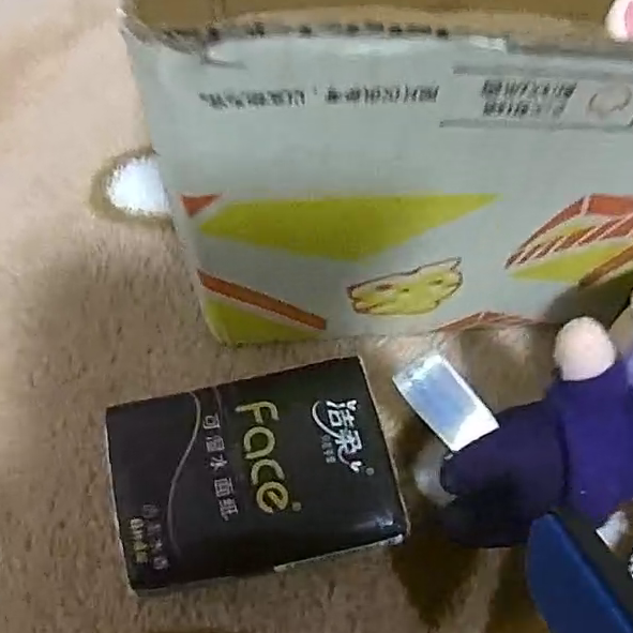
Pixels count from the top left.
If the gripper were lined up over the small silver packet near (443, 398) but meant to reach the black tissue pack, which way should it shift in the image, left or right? left
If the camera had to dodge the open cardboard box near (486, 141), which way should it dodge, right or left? left
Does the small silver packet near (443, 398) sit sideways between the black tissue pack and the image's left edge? no
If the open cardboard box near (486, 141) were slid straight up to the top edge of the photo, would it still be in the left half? no
